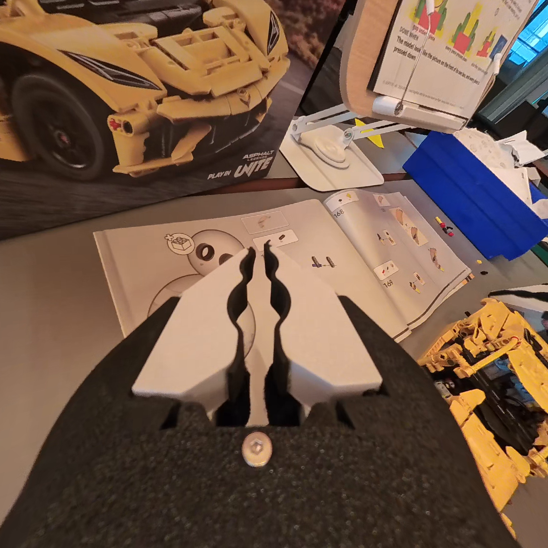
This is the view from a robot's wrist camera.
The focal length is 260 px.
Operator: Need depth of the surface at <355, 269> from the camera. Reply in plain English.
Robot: The depth of the surface at <355, 269> is 28.8 cm.
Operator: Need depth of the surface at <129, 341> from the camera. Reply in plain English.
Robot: The depth of the surface at <129, 341> is 7.5 cm.
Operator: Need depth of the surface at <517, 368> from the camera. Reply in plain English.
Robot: The depth of the surface at <517, 368> is 24.7 cm.
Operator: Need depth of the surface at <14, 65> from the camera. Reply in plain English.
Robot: The depth of the surface at <14, 65> is 10.8 cm.
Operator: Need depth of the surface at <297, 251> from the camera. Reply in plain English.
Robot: The depth of the surface at <297, 251> is 27.4 cm.
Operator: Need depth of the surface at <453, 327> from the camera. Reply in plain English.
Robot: The depth of the surface at <453, 327> is 32.6 cm.
